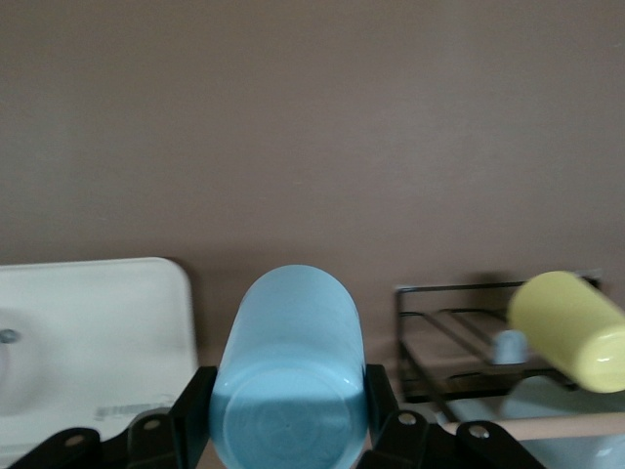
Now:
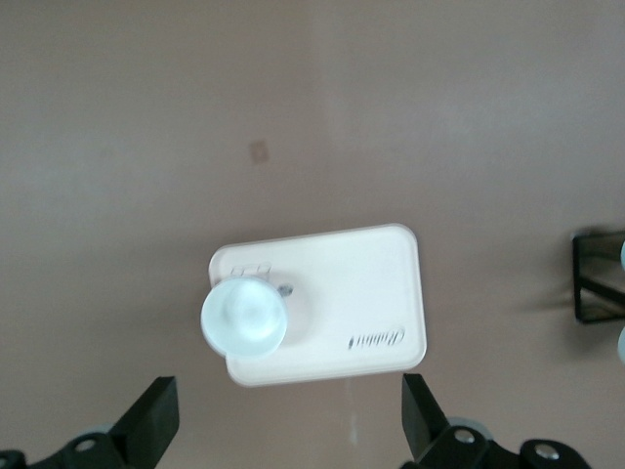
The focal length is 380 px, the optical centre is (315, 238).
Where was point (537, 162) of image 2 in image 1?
[353, 190]
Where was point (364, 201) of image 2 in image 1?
[125, 222]
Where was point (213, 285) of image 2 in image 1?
out of view
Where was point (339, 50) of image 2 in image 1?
[95, 16]
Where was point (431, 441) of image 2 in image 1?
on the gripper
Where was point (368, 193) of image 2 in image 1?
[130, 212]
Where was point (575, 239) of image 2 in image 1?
[399, 293]
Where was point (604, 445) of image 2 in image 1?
out of view
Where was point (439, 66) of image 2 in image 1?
[230, 54]
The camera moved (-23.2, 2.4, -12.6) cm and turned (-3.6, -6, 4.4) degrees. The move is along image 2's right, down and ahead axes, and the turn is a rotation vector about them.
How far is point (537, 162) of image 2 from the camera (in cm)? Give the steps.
Match in image 1: (353, 190)
Lens distortion: small
With the camera's turn undone = (353, 190) rotated by (3.6, 6, -4.4) degrees = (389, 160)
Shift in x = 389 - 537 = -148 px
Pixels from centre = 389 - 315 = 74 px
Depth = (focal length · move right - pixels from centre · move ahead) / shift = (380 · (-23.2) - 74 · (-12.6)) / (-148) = (-8816 - (-932.4)) / (-148) = -7883.6 / (-148) = 53.3 cm
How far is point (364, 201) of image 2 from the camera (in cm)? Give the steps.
Match in image 1: (125, 222)
Lens distortion: small
With the camera's turn undone = (125, 222) rotated by (3.6, 6, -4.4) degrees = (170, 212)
Shift in x = 170 - 364 = -194 px
Pixels from centre = 170 - 315 = -145 px
Depth = (focal length · move right - pixels from centre · move ahead) / shift = (380 · (-23.2) - (-145) · (-12.6)) / (-194) = (-8816 - 1827) / (-194) = -10643 / (-194) = 54.9 cm
